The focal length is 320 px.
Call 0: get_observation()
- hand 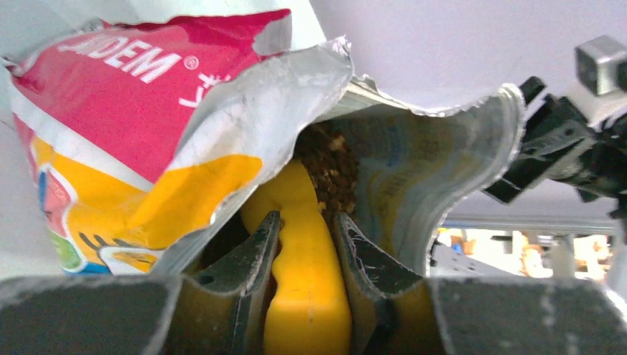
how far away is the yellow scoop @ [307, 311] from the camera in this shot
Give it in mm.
About 80mm.
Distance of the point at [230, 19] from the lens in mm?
About 169mm.
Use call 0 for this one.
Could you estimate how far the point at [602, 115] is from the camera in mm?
About 295mm.
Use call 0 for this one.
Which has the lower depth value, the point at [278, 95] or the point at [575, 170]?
The point at [278, 95].
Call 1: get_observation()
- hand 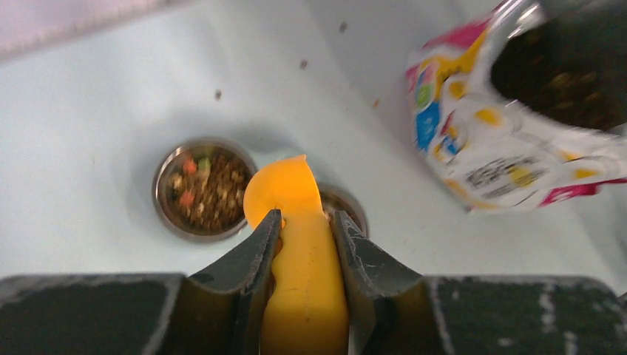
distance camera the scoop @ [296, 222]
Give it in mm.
About 150mm.
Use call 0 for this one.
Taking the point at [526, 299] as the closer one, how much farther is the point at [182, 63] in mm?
About 131mm.
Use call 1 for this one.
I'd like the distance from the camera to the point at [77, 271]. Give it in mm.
About 413mm.
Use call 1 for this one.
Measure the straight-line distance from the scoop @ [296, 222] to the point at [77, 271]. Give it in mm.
About 415mm.
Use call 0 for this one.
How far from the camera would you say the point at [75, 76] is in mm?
About 174mm.
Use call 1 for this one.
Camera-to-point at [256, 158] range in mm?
About 460mm.
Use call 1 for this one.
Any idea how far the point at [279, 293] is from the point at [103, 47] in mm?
About 515mm.
